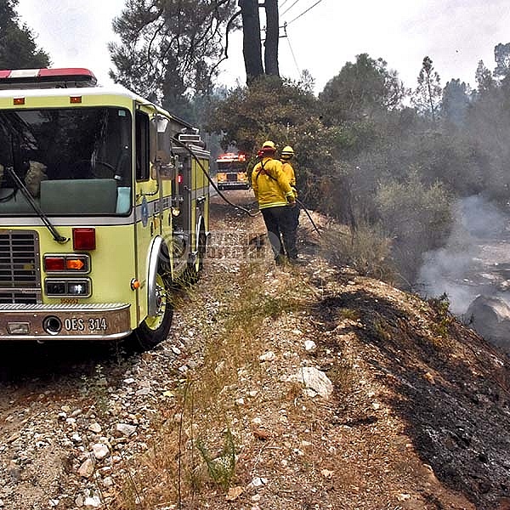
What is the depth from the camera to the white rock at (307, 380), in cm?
516.8
